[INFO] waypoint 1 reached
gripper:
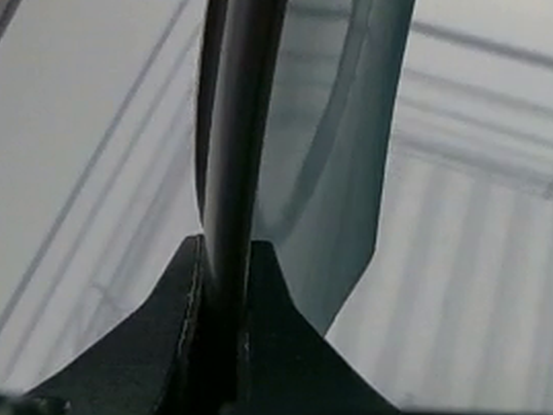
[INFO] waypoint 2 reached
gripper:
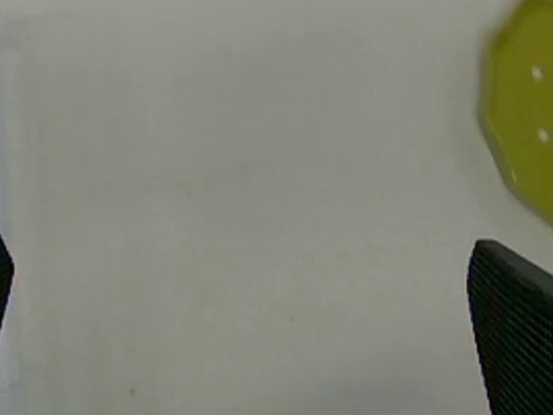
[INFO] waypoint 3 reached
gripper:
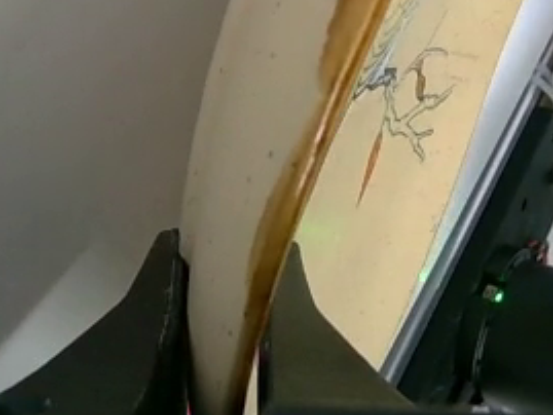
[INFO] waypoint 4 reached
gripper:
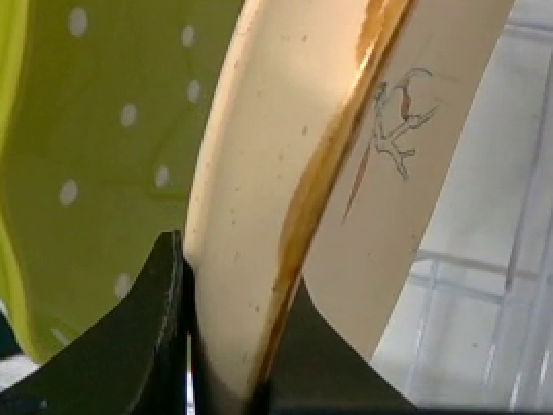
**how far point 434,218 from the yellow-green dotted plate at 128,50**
Approximately 7 in

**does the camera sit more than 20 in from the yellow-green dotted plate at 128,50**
No

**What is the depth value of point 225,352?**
Approximately 4 in

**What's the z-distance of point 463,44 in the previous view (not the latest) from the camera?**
Approximately 9 in

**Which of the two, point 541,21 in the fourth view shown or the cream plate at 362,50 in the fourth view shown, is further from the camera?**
Point 541,21 in the fourth view shown

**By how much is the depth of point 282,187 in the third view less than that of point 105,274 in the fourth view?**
6 in

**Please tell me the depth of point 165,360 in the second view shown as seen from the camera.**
Approximately 17 in

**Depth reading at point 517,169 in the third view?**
Approximately 13 in

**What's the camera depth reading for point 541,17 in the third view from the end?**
Approximately 21 in

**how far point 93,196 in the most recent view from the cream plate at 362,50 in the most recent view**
Approximately 6 in

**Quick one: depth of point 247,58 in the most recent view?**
Approximately 4 in

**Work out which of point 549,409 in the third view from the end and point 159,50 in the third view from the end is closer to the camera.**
Point 549,409 in the third view from the end

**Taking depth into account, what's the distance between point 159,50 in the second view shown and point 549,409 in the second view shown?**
Approximately 16 in

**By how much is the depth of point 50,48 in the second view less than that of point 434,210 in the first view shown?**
4 in

